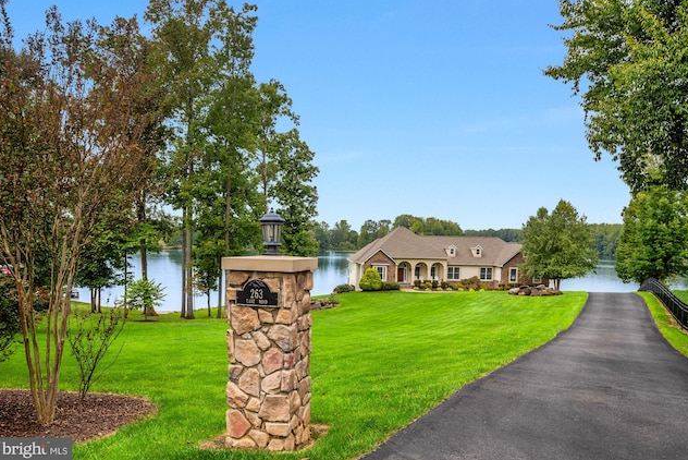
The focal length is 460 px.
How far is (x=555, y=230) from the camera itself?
122ft

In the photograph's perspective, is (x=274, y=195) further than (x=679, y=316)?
Yes

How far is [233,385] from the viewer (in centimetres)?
552

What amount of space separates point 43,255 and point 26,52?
3066mm

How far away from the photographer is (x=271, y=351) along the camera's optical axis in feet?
17.5

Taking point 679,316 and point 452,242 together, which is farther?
point 452,242

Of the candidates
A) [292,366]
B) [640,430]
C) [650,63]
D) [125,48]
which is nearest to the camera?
[292,366]

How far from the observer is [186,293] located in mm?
28011

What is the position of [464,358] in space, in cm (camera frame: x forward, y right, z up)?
(1094, 284, -303)

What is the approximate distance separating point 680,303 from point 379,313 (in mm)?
14565

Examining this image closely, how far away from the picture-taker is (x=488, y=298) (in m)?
28.5

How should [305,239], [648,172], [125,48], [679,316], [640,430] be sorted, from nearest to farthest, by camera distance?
[640,430]
[125,48]
[648,172]
[679,316]
[305,239]

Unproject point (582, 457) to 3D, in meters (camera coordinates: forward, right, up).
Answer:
(5.54, 2.86, -2.72)

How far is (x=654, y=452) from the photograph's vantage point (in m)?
5.69

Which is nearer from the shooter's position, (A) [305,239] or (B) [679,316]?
(B) [679,316]

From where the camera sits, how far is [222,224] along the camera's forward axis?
26.8m

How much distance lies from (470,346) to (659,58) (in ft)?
26.8

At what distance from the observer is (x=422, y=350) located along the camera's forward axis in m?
12.5

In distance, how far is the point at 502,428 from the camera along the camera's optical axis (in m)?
6.31

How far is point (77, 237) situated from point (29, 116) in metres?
1.70

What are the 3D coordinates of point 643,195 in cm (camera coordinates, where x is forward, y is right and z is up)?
(3719, 2413, 275)

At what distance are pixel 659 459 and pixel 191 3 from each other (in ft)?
94.5

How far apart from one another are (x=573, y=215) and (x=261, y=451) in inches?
1543
